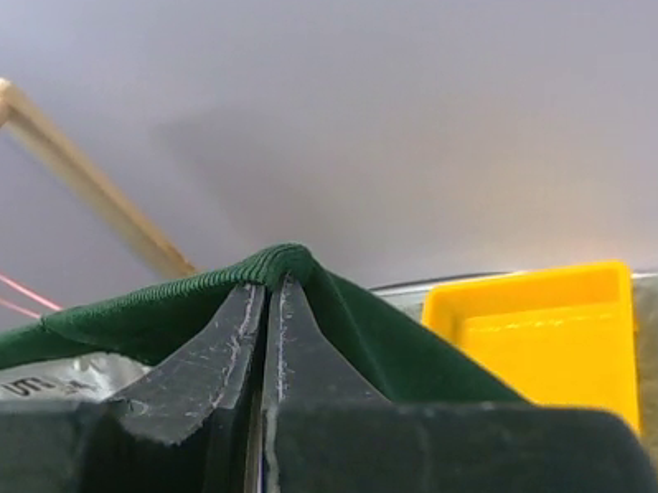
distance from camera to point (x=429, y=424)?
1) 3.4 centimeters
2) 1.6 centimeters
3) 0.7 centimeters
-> 1
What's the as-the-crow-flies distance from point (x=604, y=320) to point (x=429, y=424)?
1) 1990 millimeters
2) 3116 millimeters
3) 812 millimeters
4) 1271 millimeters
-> 3
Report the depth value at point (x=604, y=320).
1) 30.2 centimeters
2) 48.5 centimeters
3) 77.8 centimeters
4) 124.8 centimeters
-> 3
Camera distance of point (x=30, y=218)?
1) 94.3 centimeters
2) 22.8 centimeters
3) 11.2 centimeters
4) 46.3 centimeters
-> 1
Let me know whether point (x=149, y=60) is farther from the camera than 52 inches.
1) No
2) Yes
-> 1
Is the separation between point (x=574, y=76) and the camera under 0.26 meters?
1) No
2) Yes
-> 1
